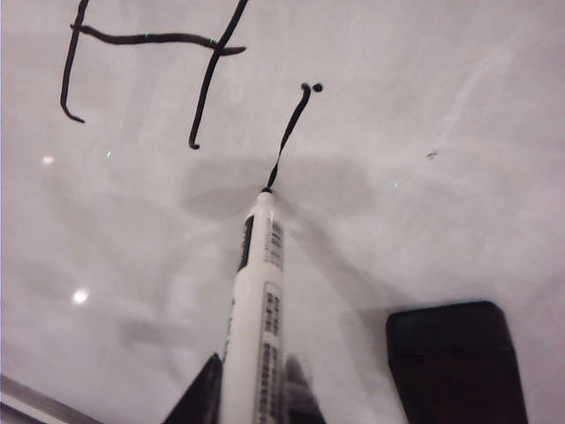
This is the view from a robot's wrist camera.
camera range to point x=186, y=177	17.9 cm.
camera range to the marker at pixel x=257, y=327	10.1 cm.
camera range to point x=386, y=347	19.8 cm.
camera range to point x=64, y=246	21.7 cm.
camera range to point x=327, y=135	15.5 cm.
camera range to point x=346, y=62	14.1 cm.
